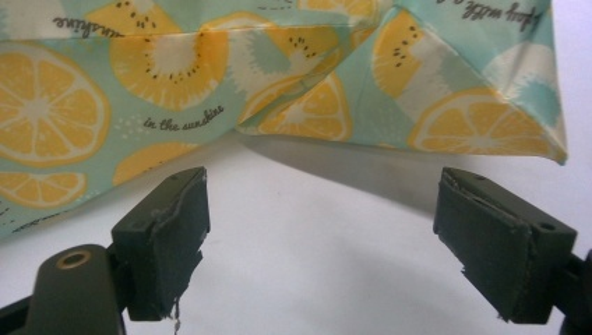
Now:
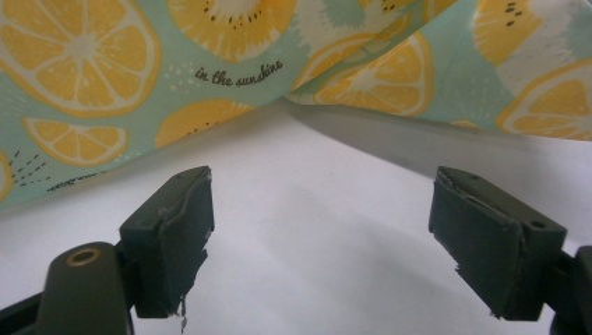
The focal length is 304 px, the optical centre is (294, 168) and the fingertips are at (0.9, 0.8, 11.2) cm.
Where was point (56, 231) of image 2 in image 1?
[23, 264]
